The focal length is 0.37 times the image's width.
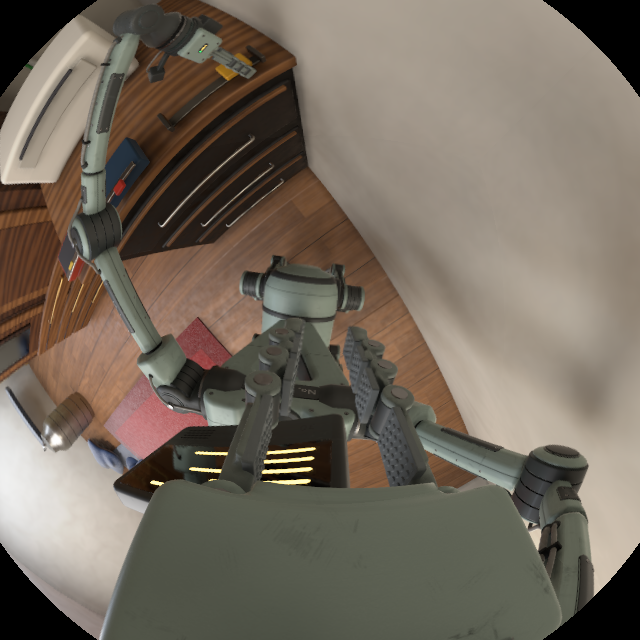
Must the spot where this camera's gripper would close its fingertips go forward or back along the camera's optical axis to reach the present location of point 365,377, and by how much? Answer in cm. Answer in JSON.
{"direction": "back", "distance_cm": 4.1}

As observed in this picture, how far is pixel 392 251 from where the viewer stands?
85.5cm

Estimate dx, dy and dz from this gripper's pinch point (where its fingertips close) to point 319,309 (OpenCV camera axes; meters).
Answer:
(-0.005, -0.052, 0.602)

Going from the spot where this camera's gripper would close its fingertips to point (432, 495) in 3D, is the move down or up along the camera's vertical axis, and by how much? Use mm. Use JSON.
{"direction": "down", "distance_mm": 21}

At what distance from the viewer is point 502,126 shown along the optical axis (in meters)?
0.108

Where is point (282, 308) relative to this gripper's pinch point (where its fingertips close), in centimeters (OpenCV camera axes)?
(-12.3, -5.6, 59.3)

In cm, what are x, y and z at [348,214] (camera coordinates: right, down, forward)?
(15.3, -56.8, 117.2)

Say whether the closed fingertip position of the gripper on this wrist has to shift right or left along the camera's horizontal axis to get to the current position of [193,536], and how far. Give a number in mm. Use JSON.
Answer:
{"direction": "left", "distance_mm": 24}

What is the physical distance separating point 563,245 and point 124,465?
185.24 inches

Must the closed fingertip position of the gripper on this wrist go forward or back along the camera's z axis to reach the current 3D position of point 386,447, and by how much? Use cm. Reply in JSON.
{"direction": "back", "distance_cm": 6.5}

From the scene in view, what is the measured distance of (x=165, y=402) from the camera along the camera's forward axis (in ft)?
1.197

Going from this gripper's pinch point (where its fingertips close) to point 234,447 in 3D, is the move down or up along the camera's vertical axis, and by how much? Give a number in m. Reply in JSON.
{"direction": "down", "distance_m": 0.021}

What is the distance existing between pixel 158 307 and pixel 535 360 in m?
1.922

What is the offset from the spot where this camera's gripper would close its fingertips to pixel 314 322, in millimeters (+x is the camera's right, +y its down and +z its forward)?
(-21, -11, 609)

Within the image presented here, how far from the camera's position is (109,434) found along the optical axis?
6.744 ft

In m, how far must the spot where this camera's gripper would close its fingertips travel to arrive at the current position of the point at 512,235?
0.258

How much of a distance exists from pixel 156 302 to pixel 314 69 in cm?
167.7

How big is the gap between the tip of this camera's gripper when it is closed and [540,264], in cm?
25.8

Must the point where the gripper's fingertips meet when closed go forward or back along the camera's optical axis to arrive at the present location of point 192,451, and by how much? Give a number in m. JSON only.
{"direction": "forward", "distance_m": 0.081}

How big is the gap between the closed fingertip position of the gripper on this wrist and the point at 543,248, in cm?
24.9
